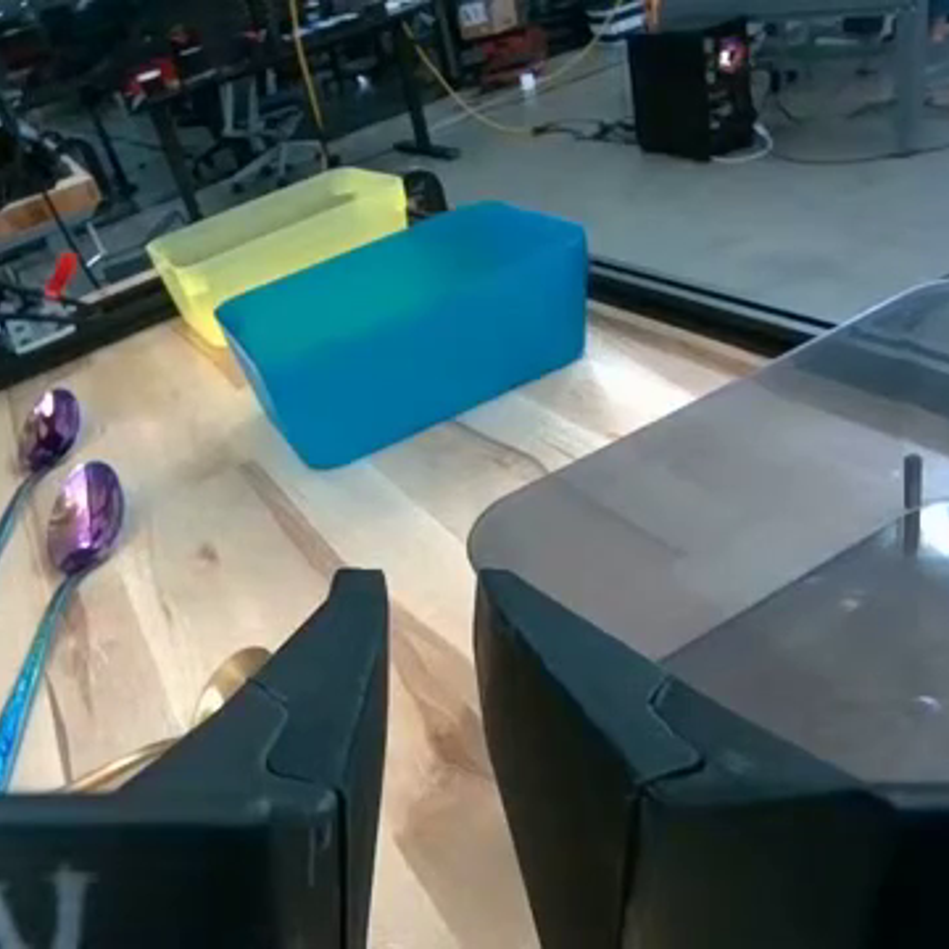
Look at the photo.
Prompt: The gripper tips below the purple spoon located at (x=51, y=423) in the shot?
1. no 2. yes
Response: 2.

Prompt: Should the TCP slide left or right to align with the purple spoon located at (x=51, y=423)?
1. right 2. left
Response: 2.

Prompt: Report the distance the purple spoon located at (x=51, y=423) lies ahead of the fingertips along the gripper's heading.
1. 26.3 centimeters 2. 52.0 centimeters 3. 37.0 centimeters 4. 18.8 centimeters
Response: 3.

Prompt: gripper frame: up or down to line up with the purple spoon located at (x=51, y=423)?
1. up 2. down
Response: 2.

